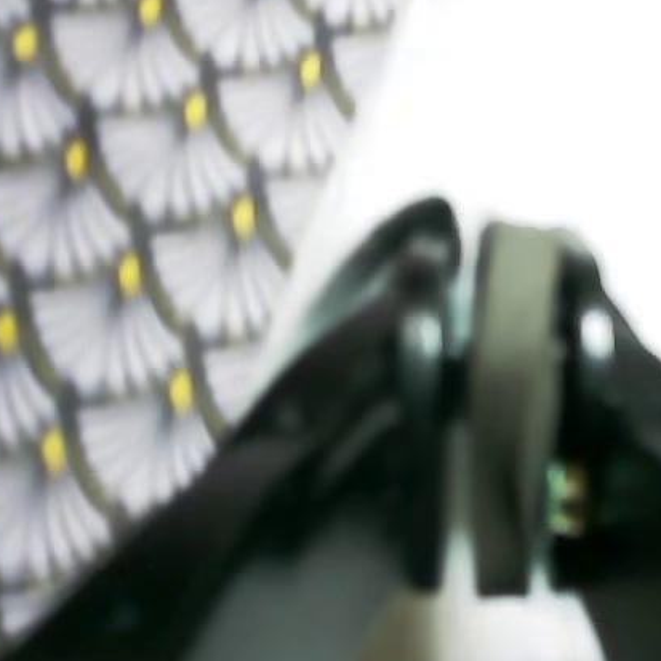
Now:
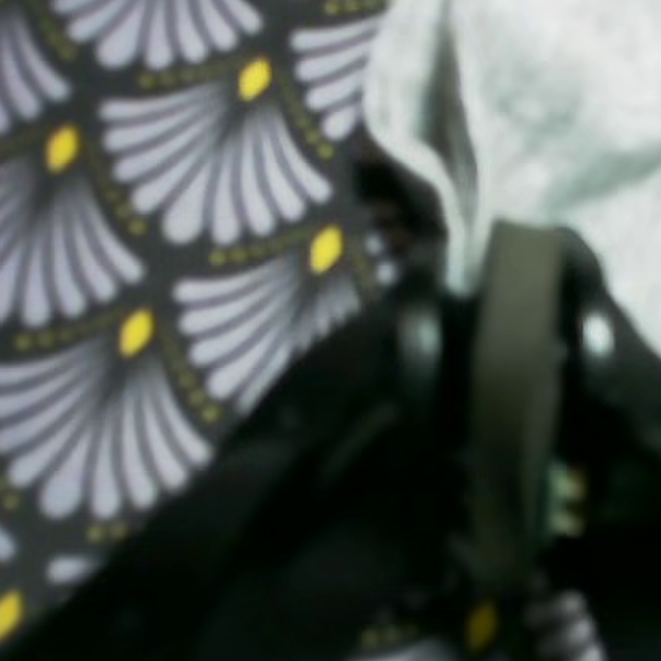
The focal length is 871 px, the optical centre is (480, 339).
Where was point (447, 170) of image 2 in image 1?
hidden
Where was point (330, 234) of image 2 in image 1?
hidden
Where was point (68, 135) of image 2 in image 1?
[54, 439]
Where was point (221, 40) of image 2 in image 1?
[156, 370]
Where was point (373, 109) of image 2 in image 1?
hidden
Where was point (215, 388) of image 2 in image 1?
hidden
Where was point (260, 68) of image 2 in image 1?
[182, 387]
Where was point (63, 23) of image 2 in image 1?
[48, 361]
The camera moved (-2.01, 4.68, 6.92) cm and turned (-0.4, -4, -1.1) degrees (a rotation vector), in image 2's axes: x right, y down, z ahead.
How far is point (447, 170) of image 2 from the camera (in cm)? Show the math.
Match in image 1: hidden, so can't triangulate
Estimated depth ≈ 11.8 cm
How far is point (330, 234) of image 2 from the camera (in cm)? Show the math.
Match in image 1: hidden, so can't triangulate
Estimated depth ≈ 12.2 cm
